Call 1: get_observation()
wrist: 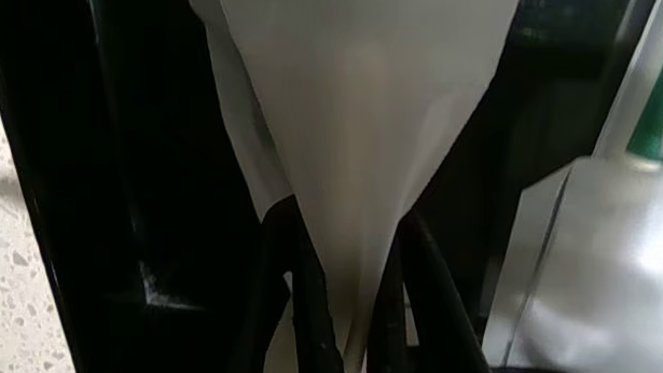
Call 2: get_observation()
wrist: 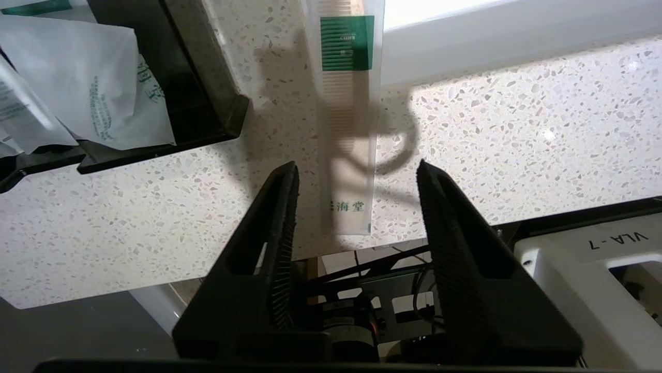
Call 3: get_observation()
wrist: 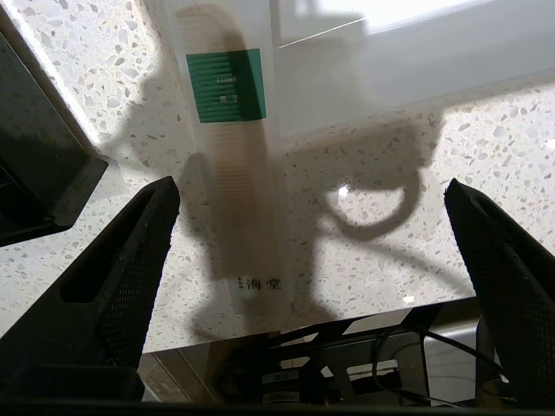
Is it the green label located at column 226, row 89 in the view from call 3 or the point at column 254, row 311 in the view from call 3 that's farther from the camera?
That's the point at column 254, row 311 in the view from call 3.

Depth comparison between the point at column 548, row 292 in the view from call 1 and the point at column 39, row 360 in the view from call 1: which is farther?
The farther one is the point at column 39, row 360 in the view from call 1.

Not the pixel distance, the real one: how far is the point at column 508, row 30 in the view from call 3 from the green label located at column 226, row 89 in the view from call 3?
Just about 113 mm.

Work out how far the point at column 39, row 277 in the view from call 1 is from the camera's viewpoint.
About 214 mm.

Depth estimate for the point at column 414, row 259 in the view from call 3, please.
It's 211 mm away.

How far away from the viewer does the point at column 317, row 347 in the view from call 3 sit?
That's 381 mm.

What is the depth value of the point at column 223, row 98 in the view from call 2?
Close to 170 mm.

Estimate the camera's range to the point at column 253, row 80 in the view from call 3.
151 mm.

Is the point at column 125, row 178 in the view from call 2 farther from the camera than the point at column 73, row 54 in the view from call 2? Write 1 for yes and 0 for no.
1

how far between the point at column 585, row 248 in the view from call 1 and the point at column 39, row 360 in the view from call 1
I get 181 mm.

